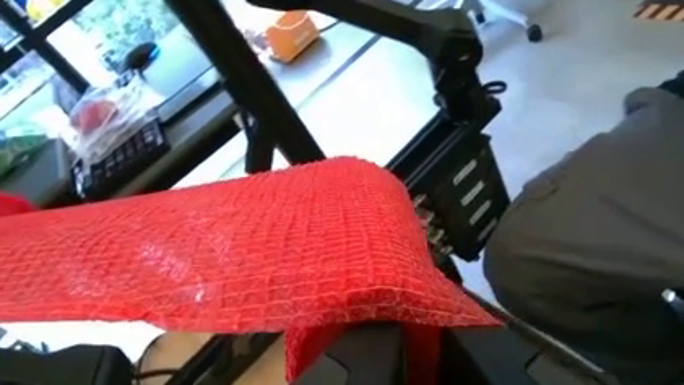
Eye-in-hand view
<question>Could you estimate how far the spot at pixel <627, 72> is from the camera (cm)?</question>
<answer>~184.2 centimeters</answer>
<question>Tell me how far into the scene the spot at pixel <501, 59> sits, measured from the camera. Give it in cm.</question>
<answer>~225.7 centimeters</answer>
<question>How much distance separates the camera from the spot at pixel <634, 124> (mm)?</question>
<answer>~705 millimeters</answer>
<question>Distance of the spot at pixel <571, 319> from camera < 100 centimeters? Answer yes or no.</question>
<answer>yes</answer>
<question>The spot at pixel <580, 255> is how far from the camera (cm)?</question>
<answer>~60.0 centimeters</answer>
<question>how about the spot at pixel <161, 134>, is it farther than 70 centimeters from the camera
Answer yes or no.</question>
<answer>yes</answer>
